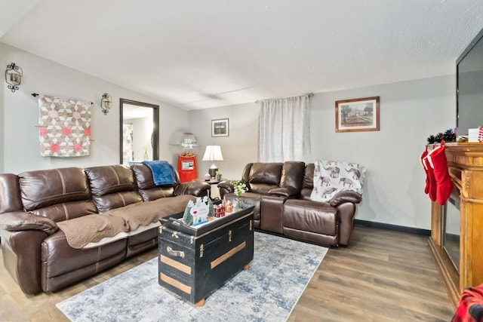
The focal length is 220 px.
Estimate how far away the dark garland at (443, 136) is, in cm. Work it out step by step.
Edges: (426, 139), (456, 135)
Actual span ≈ 31.2 cm
Span in the image = √((456 − 426)² + (139 − 135)²) = 30 px
Distance from the camera = focal length × actual span / span in the image = 220 × 31.2 / 30 = 228.8 cm
